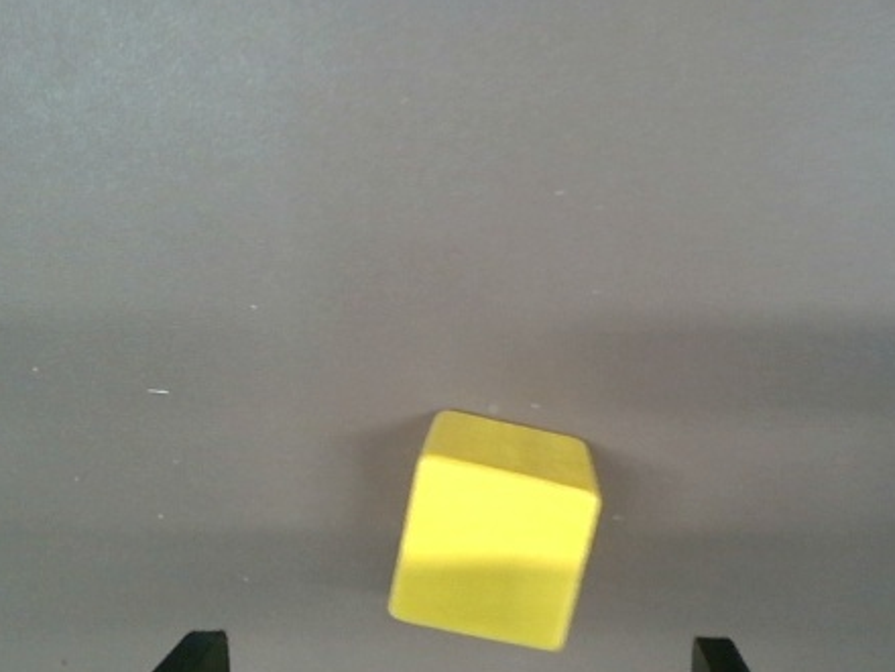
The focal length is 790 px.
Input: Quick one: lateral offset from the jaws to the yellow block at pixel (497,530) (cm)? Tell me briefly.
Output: Probably 0.5 cm to the right.
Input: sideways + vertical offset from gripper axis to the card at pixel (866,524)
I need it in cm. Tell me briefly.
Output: I can't answer that: there isn't a card in the photo.
